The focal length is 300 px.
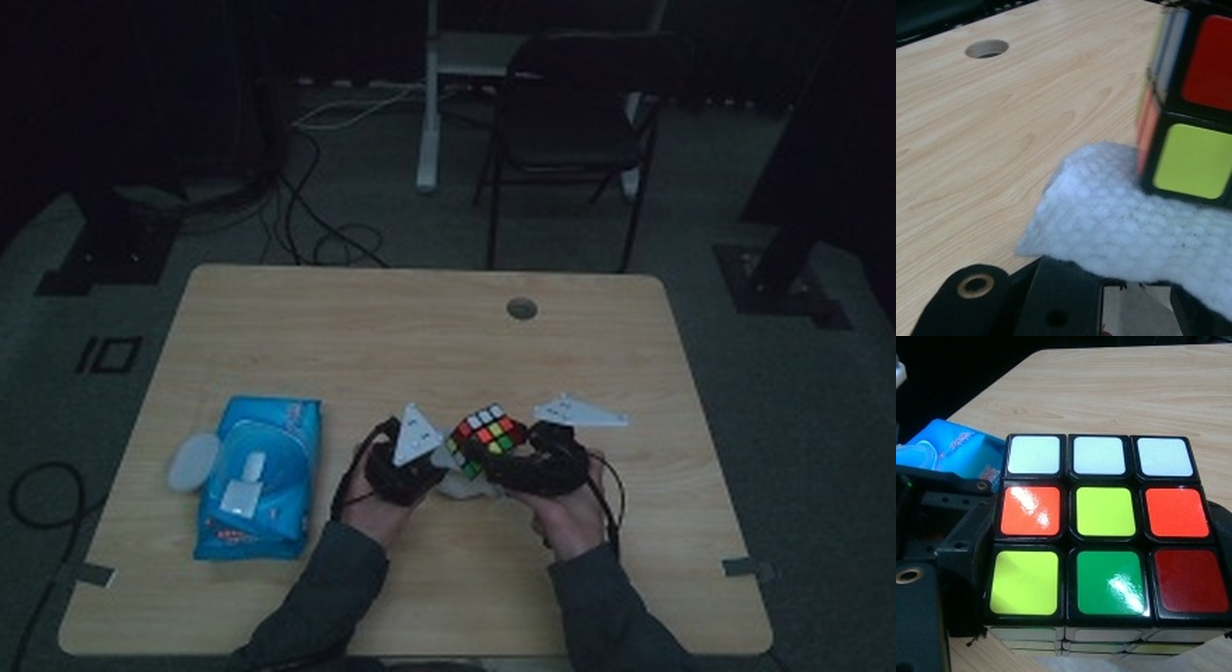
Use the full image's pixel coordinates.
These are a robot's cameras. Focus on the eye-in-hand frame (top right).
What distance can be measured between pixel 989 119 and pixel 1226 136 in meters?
0.23

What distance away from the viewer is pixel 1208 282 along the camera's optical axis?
5.9 cm

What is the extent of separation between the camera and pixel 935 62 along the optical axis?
346 mm

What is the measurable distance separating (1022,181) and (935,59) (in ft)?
0.73

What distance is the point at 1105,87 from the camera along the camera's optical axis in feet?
0.92

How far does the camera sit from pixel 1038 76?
30.6cm

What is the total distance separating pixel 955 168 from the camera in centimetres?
22.3

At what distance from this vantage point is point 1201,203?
0.07 m

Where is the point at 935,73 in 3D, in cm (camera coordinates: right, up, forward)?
(-13.1, 9.8, 32.6)

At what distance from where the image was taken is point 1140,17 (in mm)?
398

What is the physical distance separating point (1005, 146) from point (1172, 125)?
0.608 feet

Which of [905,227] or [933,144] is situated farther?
[933,144]

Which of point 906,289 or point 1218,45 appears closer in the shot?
point 1218,45

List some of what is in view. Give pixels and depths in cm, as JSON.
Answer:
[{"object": "white wipe", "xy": [1178, 238], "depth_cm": 6.8}]

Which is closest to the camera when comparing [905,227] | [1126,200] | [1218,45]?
[1218,45]

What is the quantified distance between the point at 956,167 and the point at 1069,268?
0.571ft

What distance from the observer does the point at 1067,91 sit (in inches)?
11.10

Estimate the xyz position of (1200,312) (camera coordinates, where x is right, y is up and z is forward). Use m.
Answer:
(0.028, -0.030, 0.059)
